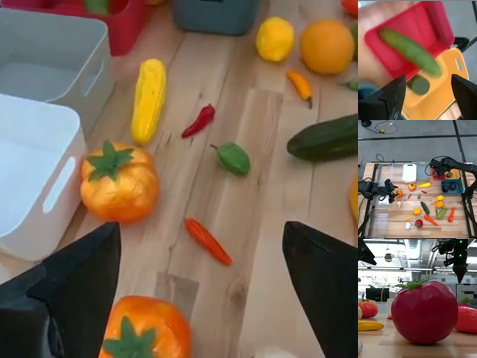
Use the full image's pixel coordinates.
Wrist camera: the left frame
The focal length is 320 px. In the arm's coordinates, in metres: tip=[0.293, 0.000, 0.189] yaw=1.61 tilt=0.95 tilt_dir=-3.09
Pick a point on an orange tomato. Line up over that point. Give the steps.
Orange tomato: at (139, 331)
Going straight down, the gripper lands at: (191, 328)
Offset right in the image ≈ -0.036 m
Offset up in the image ≈ -0.007 m
Image right, in the arm's axes = (cos(yaw), sin(yaw)) = (cos(1.61), sin(1.61)) = (-0.039, 0.999)
Image up, in the arm's axes = (-sin(yaw), cos(yaw)) = (-0.999, -0.039)
Move = offset right × image right + offset up × image up = -0.036 × (-0.039, 0.999) + (-0.007) × (-0.999, -0.039) = (0.008, -0.036) m
Target = tip + move = (0.293, 0.000) + (0.008, -0.036) = (0.301, -0.036) m
Distance to move = √(0.008² + (-0.036)²) = 0.037 m
Lined up before the move (within 0.02 m)? 0.037 ≥ 0.02, so no
